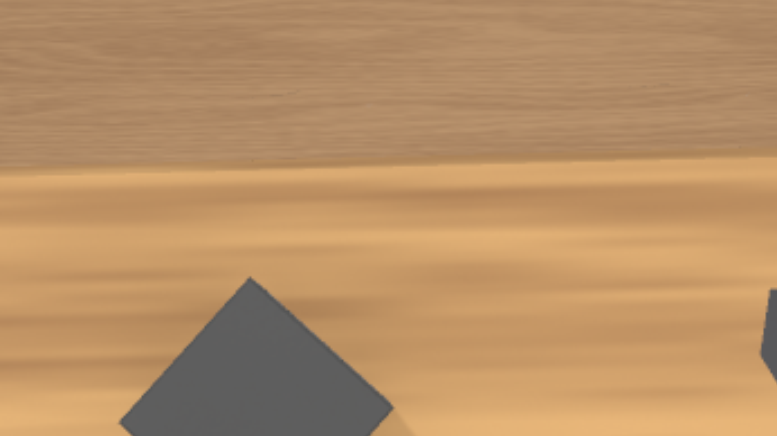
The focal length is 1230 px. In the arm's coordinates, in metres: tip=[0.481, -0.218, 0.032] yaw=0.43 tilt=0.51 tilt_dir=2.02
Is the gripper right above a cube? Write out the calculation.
Cube: pixel (257, 416)
Going straight down, the gripper lands at: (325, 329)
Offset right in the image ≈ -0.009 m
Offset up in the image ≈ -0.012 m
Image right, in the arm's axes = (cos(yaw), sin(yaw)) = (cos(0.43), sin(0.43)) = (0.909, 0.417)
Image up, in the arm's axes = (-sin(yaw), cos(yaw)) = (-0.417, 0.909)
Move = offset right × image right + offset up × image up = -0.009 × (0.909, 0.417) + (-0.012) × (-0.417, 0.909) = (-0.003, -0.015) m
Goal = tip + move = (0.481, -0.218) + (-0.003, -0.015) = (0.478, -0.233) m
Distance to move = √((-0.003)² + (-0.015)²) = 0.015 m
Lined up (within 0.02 m)? 0.015 < 0.02, so yes
